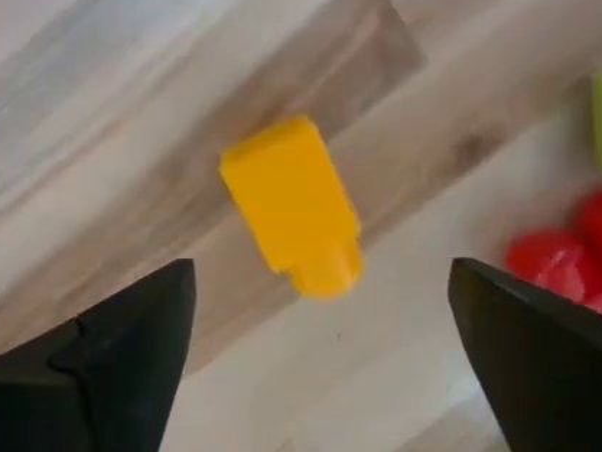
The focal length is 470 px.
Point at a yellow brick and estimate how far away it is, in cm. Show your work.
Location: (293, 221)
Edges: (253, 236), (346, 190)
Size in the image = sqrt((346 - 253)^2 + (236 - 190)^2) = 104 px
Actual size: about 3.2 cm
Distance = focal length * actual size / size in the image = 470 * 3.2 / 104 = 14.5 cm
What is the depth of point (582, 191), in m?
0.183
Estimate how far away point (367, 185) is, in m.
0.175
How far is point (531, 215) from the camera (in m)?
0.184
